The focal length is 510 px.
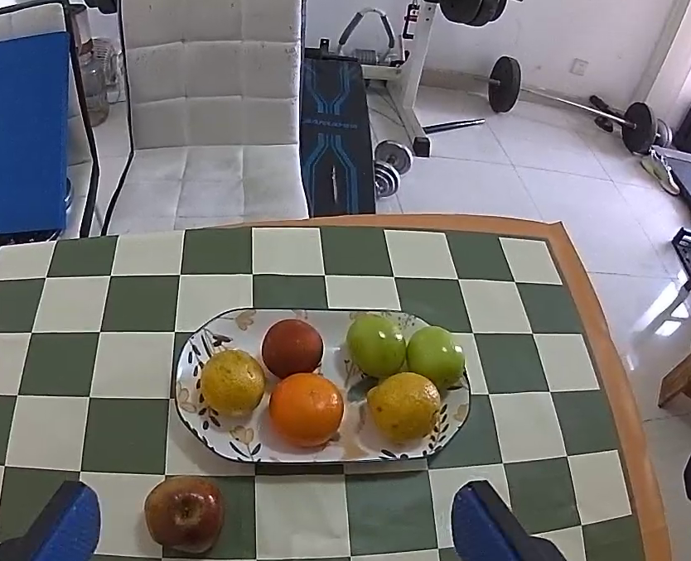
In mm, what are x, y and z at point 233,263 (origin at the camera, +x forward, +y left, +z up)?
(565, 126, 20)

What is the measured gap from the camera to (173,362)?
0.475 m

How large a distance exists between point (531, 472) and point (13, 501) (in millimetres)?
501

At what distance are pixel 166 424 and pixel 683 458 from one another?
1.640 meters

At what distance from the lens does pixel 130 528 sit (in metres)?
0.366

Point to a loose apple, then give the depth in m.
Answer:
(183,514), 0.336 m

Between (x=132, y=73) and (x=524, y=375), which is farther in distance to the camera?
(x=132, y=73)

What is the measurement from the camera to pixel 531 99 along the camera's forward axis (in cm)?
260.4

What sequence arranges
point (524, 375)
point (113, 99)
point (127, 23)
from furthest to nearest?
point (113, 99)
point (127, 23)
point (524, 375)

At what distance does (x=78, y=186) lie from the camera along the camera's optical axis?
1042 mm

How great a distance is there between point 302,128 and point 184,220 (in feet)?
2.735

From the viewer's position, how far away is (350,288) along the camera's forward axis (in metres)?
0.568

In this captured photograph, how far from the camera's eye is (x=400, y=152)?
6.009 ft

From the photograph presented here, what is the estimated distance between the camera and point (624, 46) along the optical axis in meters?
2.306

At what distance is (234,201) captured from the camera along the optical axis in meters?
1.066

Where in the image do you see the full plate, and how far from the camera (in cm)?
(205, 425), 42.1 cm

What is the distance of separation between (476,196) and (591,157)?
92.2cm

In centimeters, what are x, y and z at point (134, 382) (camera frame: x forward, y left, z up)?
(45.4, 20.3, -9.7)

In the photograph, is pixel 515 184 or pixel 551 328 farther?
pixel 515 184
